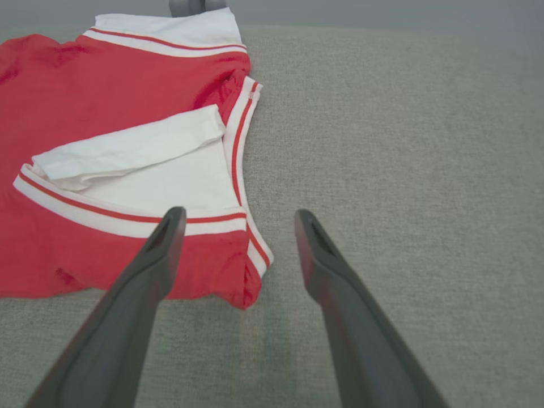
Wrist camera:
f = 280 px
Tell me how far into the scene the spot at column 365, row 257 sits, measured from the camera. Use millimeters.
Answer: 179 millimeters
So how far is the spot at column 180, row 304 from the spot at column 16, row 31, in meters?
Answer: 0.364 meters
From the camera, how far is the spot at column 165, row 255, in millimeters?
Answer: 80 millimeters
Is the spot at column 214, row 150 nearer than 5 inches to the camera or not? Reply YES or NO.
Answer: NO
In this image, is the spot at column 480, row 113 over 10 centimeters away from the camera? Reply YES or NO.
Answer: YES
